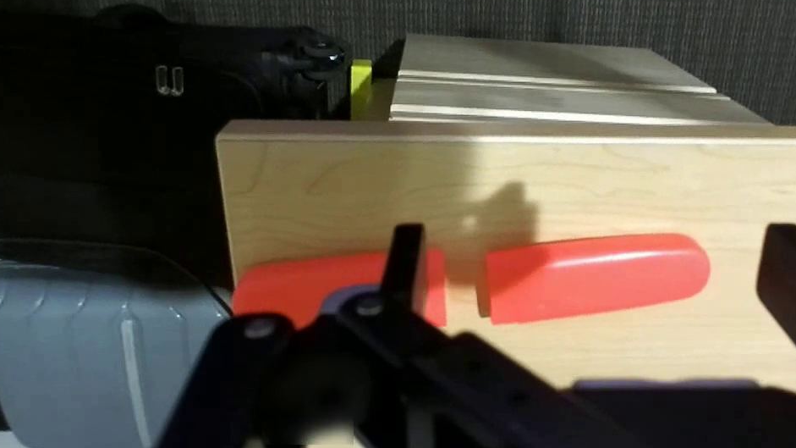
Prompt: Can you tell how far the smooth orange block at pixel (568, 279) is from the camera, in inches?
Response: About 12 in.

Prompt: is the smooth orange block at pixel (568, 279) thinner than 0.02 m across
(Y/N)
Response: N.

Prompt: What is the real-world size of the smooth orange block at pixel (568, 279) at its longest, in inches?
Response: About 5 in.

